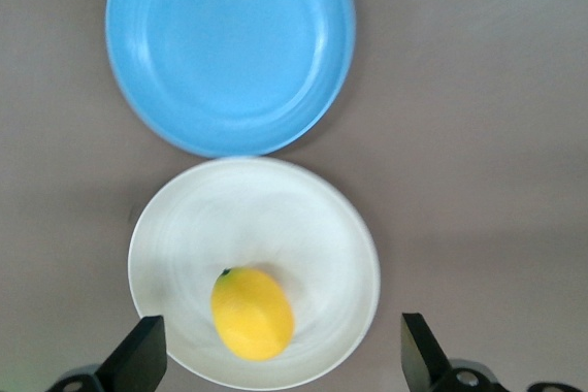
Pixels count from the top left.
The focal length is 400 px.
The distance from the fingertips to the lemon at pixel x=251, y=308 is 17.6 centimetres.
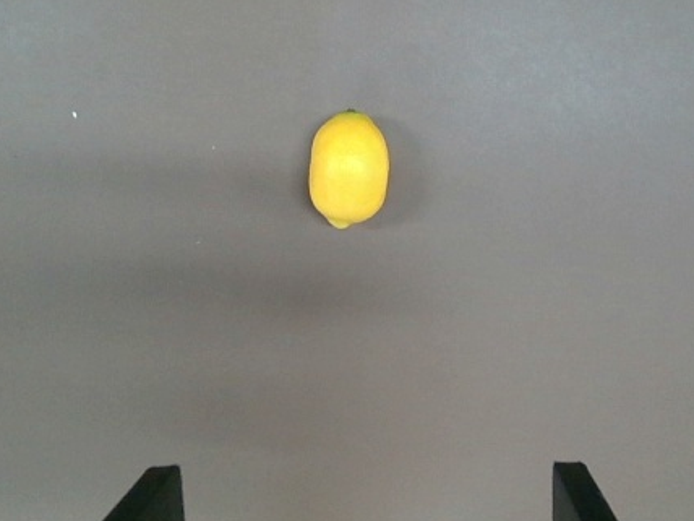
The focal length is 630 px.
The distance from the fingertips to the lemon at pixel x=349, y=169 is 32.2 centimetres.
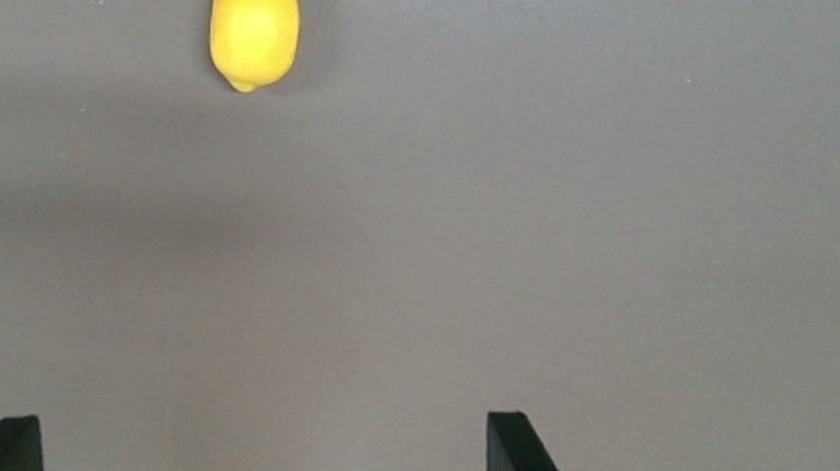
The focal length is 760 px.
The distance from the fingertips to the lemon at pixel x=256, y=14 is 36.7 centimetres.
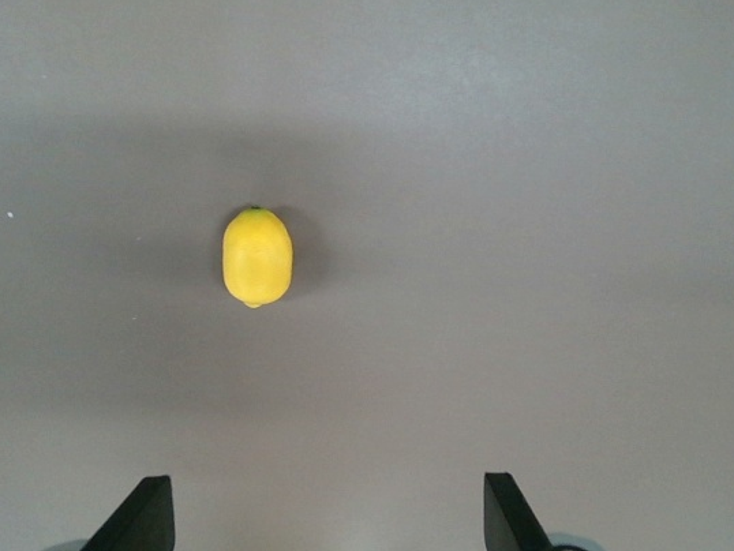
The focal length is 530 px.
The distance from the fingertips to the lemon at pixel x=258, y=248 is 30.5 centimetres.
